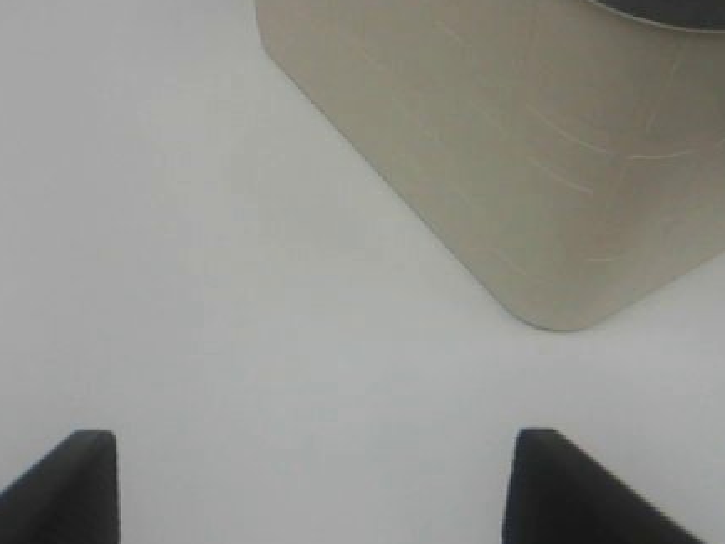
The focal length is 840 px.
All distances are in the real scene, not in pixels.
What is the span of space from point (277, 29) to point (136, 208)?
15.6 centimetres

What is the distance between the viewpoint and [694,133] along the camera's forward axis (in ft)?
1.042

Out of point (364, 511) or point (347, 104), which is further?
point (347, 104)

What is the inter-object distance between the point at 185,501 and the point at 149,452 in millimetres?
29

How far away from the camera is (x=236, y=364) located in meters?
0.410

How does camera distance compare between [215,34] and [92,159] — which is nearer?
[92,159]

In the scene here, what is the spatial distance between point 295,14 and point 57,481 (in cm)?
44.4

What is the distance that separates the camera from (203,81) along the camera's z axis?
556 mm

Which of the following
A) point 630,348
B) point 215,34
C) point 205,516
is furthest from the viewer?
point 215,34

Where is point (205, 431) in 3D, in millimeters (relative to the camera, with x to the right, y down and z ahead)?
(-73, 74, 386)

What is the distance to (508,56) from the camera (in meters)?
0.334

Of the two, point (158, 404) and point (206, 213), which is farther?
point (206, 213)

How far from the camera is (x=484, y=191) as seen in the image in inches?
15.68

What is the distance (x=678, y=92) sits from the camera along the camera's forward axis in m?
0.295

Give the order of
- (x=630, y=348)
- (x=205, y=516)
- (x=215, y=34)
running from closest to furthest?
(x=205, y=516) < (x=630, y=348) < (x=215, y=34)

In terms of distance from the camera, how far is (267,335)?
16.59 inches

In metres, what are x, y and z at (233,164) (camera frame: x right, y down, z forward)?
(-0.078, -0.065, 0.504)

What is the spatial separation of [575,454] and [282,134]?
435 millimetres

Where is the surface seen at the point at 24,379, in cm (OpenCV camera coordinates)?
(-16.4, 5.2, 39.8)

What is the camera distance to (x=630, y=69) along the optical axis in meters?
0.288

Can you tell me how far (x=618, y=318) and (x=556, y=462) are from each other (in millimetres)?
348

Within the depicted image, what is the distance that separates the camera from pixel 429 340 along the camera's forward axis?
1.392ft

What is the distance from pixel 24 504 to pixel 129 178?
1.380 ft
